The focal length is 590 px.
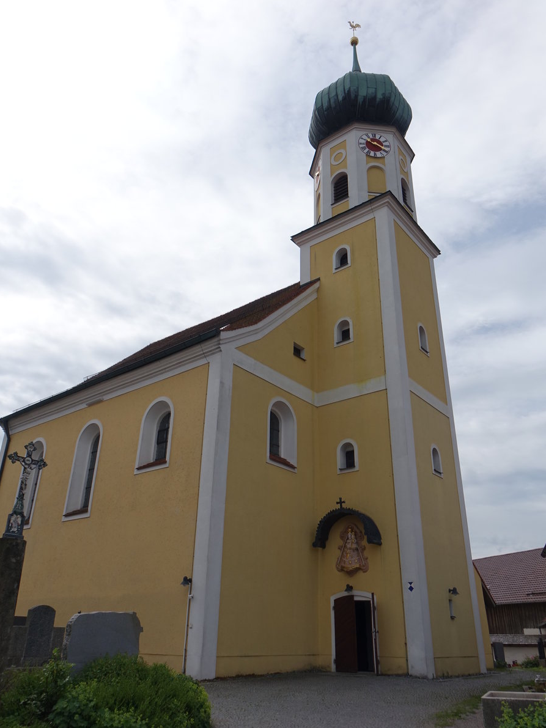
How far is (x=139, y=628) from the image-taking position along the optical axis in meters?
8.20

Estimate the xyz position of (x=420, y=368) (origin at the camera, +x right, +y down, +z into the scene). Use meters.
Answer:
(4.14, 0.12, 16.57)

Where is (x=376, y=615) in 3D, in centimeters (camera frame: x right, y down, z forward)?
(227, 553, 1302)

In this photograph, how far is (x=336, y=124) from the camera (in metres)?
20.9

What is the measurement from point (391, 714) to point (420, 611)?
4661 millimetres

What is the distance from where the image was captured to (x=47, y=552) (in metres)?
15.7

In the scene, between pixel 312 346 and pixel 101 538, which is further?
pixel 312 346

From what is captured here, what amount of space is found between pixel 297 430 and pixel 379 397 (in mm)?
2285

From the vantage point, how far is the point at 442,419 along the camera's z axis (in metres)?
16.8

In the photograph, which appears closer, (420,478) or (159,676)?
(159,676)

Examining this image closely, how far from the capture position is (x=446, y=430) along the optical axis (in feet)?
55.2

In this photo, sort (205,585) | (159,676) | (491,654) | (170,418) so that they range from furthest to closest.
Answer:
(491,654) → (170,418) → (205,585) → (159,676)

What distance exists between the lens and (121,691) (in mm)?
6067

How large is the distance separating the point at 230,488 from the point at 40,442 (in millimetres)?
8638

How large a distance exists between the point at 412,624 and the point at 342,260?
34.7ft

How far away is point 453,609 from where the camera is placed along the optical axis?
46.0 ft

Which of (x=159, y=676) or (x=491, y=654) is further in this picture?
(x=491, y=654)

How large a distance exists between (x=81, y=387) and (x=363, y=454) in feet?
27.2

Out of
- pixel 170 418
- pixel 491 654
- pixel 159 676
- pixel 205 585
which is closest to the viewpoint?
pixel 159 676

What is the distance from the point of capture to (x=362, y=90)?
2059 cm

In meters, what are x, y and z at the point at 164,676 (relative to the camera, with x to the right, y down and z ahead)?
(-1.26, 3.61, 6.83)

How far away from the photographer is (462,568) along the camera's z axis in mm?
15091

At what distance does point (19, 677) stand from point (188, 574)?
5.51 m
